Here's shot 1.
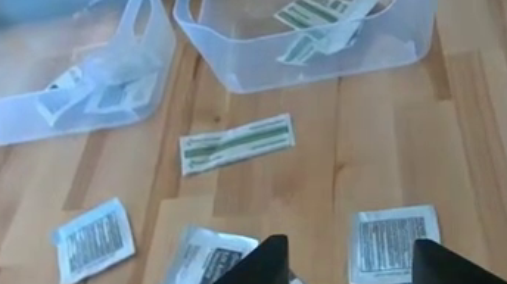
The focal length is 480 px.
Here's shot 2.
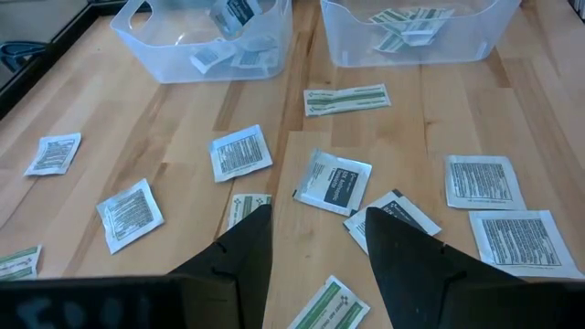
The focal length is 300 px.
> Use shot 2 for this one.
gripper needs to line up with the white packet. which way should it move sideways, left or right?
left
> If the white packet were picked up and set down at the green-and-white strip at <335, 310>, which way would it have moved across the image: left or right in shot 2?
right
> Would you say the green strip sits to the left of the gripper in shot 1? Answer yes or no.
yes
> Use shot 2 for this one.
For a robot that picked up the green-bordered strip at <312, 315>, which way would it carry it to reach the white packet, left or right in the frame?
left
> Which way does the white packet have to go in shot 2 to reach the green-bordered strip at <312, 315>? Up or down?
down
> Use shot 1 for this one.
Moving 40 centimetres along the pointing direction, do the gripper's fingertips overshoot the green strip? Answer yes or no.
yes
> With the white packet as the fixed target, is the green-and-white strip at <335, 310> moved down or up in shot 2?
up
